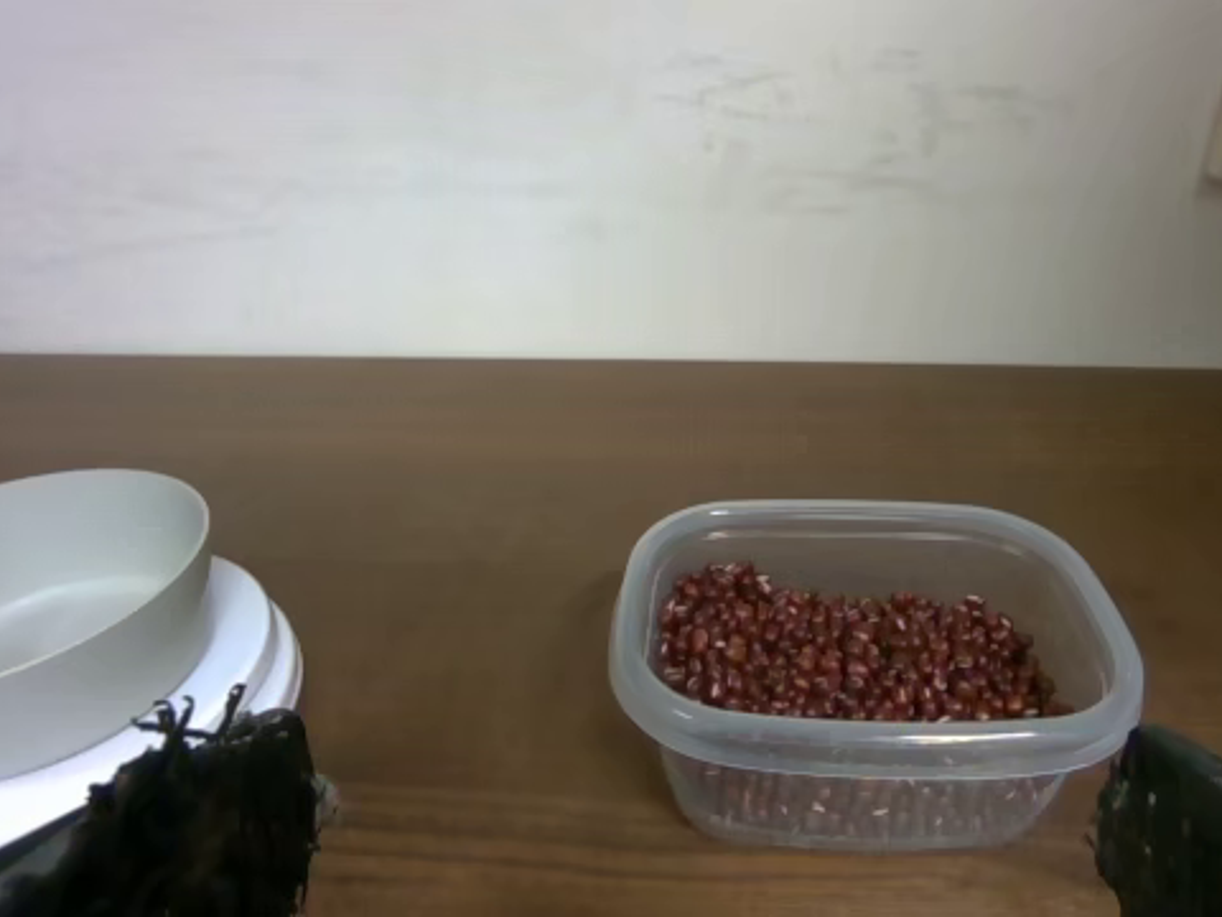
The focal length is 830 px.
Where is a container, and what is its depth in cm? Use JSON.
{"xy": [826, 785], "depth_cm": 24.0}
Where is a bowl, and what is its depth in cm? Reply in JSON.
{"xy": [62, 559], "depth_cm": 31.0}
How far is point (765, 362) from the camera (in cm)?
62.9
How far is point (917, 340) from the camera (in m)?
0.623
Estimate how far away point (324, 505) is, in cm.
45.1
